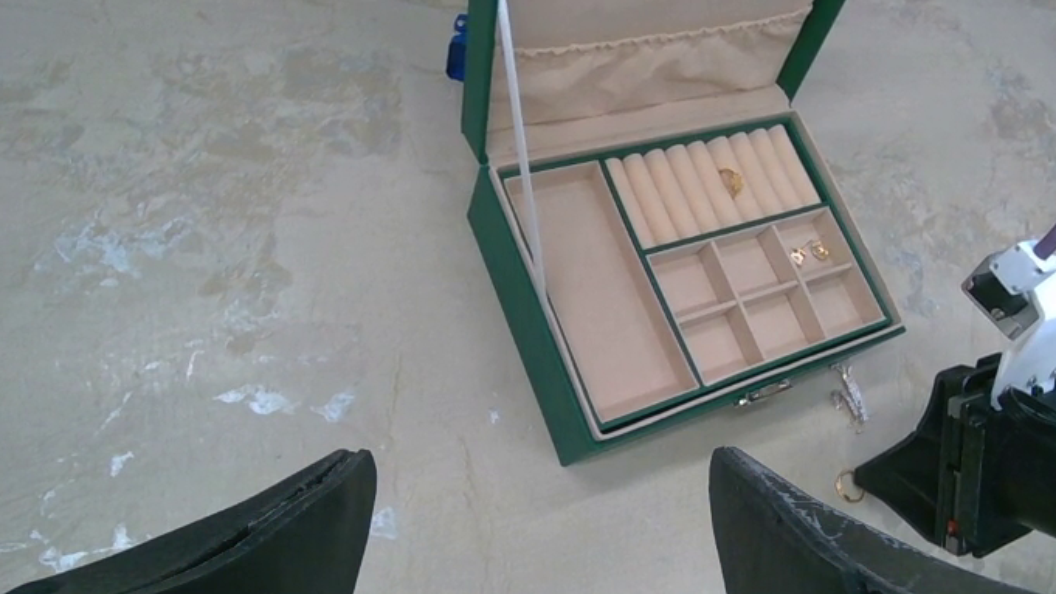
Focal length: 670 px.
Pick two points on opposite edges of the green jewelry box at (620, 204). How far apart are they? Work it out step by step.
Physical size ≈ 23.9 cm
Opposite edges: (472, 224), (831, 178)
Size in pixels = sqrt((831 - 472)^2 + (224 - 178)^2) = 362 px
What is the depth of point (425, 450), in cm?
37.4
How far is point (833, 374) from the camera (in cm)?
46.7
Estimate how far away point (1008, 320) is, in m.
0.32
